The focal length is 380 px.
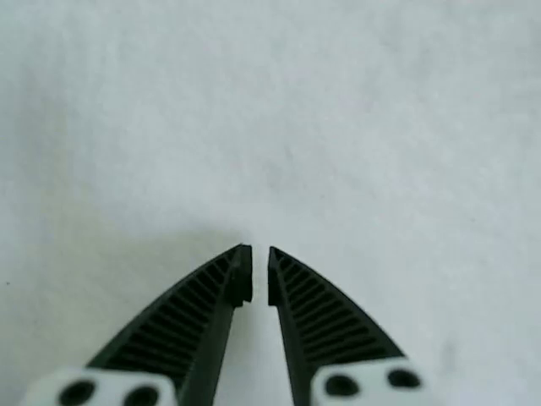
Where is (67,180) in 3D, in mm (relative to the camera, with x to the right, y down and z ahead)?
(-80, -9, 149)

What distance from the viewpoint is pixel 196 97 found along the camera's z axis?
0.149 metres

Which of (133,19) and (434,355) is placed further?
(133,19)

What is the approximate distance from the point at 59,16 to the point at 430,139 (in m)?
0.158

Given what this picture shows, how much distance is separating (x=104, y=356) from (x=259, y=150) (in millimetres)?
87

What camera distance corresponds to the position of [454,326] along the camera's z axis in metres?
0.131

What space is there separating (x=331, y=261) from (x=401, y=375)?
0.061 m

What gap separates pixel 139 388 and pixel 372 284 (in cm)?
8.7

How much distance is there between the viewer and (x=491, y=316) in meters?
0.130

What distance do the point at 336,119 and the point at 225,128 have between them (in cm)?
4.2

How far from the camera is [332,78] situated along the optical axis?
0.146 meters

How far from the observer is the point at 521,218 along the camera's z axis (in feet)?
0.438

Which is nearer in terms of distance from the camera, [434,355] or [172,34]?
[434,355]

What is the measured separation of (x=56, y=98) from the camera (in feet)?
0.507

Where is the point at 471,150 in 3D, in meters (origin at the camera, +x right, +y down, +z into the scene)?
(0.072, -0.019, 0.138)

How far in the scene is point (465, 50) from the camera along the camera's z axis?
0.469 feet

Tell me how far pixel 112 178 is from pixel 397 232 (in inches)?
4.29

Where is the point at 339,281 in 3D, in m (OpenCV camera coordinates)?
(0.024, 0.028, 0.136)

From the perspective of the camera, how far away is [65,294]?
14.3cm

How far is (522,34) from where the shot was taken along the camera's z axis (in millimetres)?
142
